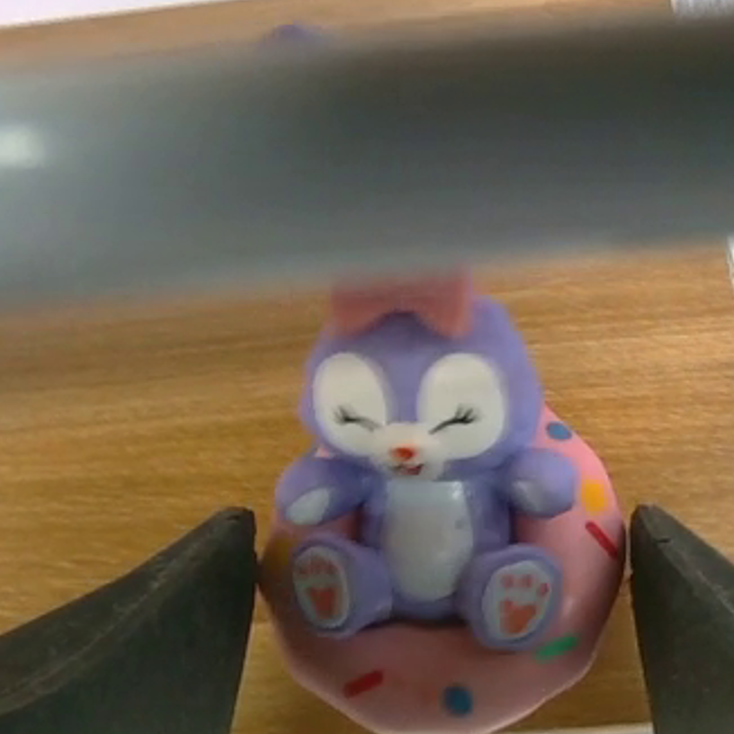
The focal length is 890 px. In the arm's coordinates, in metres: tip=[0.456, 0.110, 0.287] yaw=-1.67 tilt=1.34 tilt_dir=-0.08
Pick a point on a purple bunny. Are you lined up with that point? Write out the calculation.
Purple bunny: pixel (419, 415)
Where the gripper would land if lowered straight down: (442, 524)
Offset right in the image ≈ 0.001 m
Offset up in the image ≈ 0.004 m
Image right, in the arm's axes = (cos(yaw), sin(yaw)) = (cos(-1.67), sin(-1.67)) = (-0.099, -0.995)
Image up, in the arm's axes = (-sin(yaw), cos(yaw)) = (0.995, -0.099)
Move = offset right × image right + offset up × image up = 0.001 × (-0.099, -0.995) + 0.004 × (0.995, -0.099) = (0.004, -0.001) m
Target = tip + move = (0.456, 0.110) + (0.004, -0.001) = (0.460, 0.109) m
Distance to move = √(0.004² + (-0.001)²) = 0.004 m
Lined up (within 0.02 m)? 0.004 < 0.02, so yes
